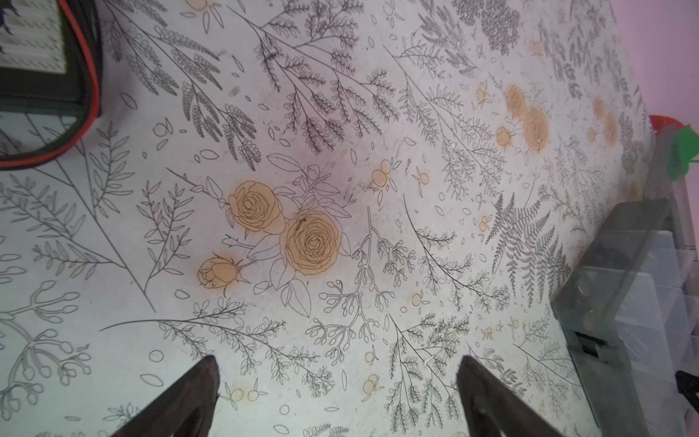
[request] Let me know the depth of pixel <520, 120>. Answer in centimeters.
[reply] 24.5
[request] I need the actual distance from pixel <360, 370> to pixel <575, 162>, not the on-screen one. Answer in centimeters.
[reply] 33.5
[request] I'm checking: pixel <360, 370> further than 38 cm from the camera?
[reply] Nope.
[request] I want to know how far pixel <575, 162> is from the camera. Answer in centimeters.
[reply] 29.1
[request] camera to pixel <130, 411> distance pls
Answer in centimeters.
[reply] 12.2
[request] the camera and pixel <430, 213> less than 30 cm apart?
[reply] Yep.
